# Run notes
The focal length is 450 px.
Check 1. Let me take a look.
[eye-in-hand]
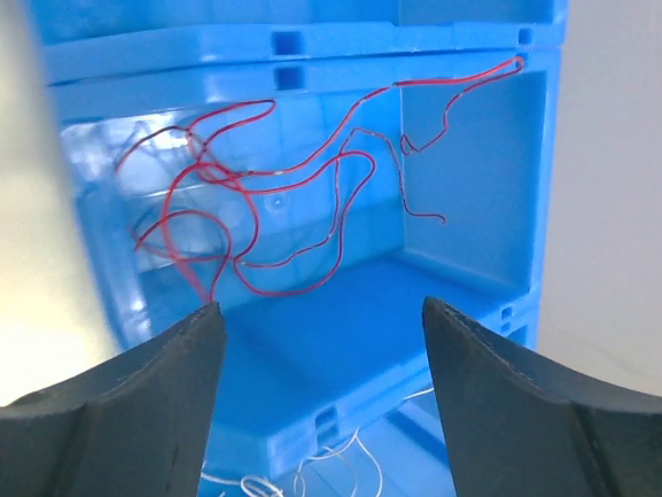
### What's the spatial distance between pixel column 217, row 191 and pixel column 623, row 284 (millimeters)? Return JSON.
{"value_mm": 330}

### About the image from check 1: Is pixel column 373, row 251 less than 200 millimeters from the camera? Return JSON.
{"value": false}

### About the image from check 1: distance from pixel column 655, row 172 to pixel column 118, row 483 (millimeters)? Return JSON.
{"value_mm": 381}

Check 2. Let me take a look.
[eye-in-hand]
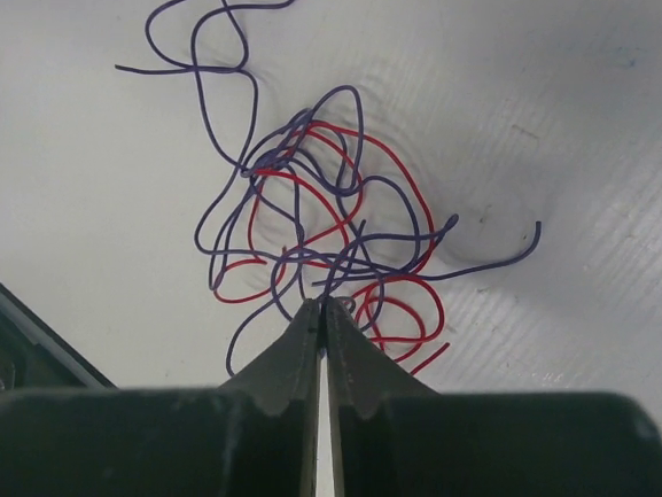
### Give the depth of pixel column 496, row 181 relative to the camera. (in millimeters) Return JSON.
{"value_mm": 173}

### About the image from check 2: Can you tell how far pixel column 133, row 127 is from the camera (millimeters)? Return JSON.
{"value_mm": 253}

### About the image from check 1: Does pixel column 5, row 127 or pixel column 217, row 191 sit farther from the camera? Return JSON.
{"value": "pixel column 217, row 191"}

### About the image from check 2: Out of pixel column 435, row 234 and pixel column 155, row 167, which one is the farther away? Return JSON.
{"value": "pixel column 155, row 167"}

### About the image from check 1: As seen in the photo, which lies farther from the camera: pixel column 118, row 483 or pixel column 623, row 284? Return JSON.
{"value": "pixel column 623, row 284"}

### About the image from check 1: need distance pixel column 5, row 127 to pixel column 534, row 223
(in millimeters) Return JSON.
{"value_mm": 277}

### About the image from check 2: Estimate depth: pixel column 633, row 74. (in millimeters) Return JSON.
{"value_mm": 146}

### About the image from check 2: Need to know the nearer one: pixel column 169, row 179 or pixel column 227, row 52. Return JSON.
{"value": "pixel column 227, row 52"}

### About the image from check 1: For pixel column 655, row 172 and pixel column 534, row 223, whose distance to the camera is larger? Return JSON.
{"value": "pixel column 655, row 172"}

